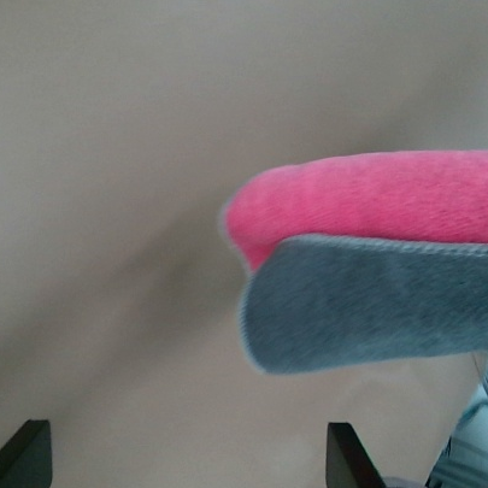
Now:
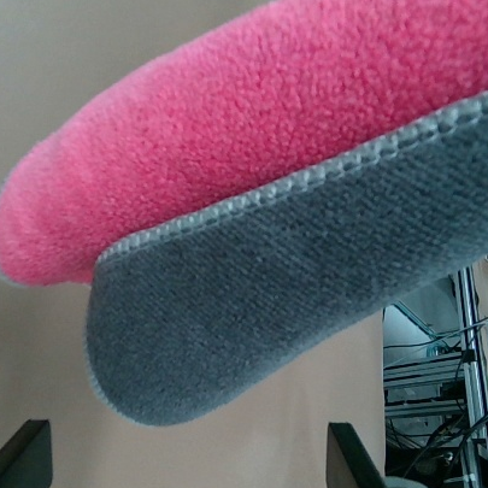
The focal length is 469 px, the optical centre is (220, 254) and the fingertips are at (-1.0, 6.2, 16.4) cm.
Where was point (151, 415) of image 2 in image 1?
[260, 344]
